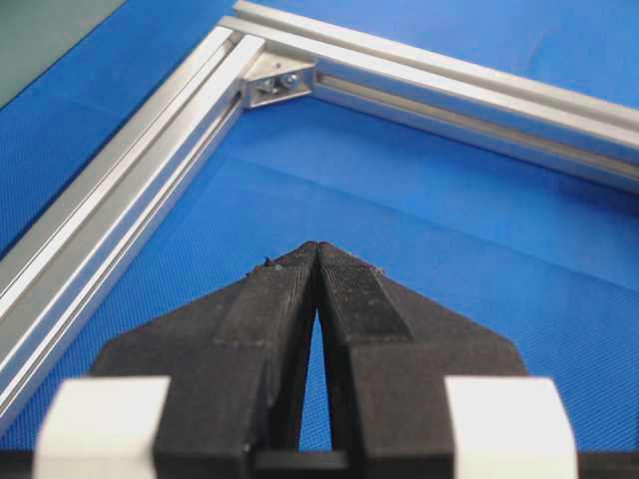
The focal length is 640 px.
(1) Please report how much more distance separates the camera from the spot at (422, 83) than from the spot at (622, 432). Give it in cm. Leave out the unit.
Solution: 7.8
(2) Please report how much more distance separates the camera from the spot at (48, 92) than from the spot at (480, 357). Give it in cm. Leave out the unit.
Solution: 26.5
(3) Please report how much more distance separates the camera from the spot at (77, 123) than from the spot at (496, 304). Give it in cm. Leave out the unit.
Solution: 5.6
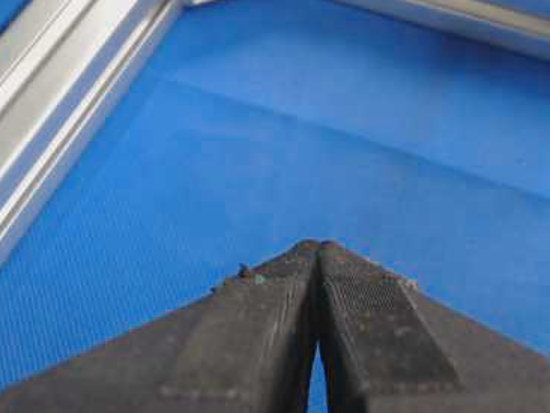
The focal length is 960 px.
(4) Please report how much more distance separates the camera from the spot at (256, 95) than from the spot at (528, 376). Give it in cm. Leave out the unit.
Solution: 23.4
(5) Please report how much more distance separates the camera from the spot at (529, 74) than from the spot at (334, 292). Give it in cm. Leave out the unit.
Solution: 20.6
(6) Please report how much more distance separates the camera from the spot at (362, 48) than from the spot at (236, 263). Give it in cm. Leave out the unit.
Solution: 5.7
